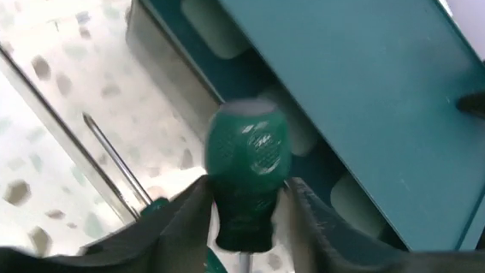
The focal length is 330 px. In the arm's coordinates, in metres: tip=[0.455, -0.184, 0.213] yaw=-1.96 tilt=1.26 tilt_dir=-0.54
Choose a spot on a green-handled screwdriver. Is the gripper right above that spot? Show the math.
Green-handled screwdriver: at (246, 152)
Spot straight below the gripper: (249, 183)
Error right in the image ≈ -0.012 m
Error up in the image ≈ 0.005 m
Image right, in the arm's axes = (cos(yaw), sin(yaw)) = (cos(-1.96), sin(-1.96)) = (-0.379, -0.925)
Image up, in the arm's axes = (-sin(yaw), cos(yaw)) = (0.925, -0.379)
Move = error right × image right + error up × image up = -0.012 × (-0.379, -0.925) + 0.005 × (0.925, -0.379) = (0.009, 0.009) m
New position = tip + move = (0.455, -0.184) + (0.009, 0.009) = (0.464, -0.175) m
Length of the move = √(0.009² + 0.009²) = 0.013 m
Lined up (within 0.02 m)? 0.013 < 0.02, so yes
